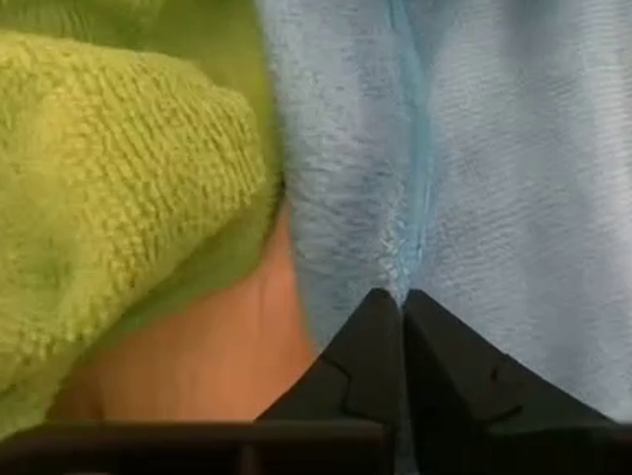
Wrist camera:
(1) Q: distance between the green towel near x=32, y=135 and the stitched hem near x=403, y=268? Tell me briefly.
Solution: 78 mm
(2) Find the depth of the green towel near x=32, y=135. Tell me briefly.
Solution: Its depth is about 95 mm.
(3) How far would I have to move to get from the surface at x=478, y=411 to the surface at x=225, y=114 in a straight line? Tell me briefly.
Solution: My estimate is 74 mm.
(4) What depth does the camera see the stitched hem near x=403, y=268 at? Tell me briefly.
Solution: I'd estimate 122 mm.
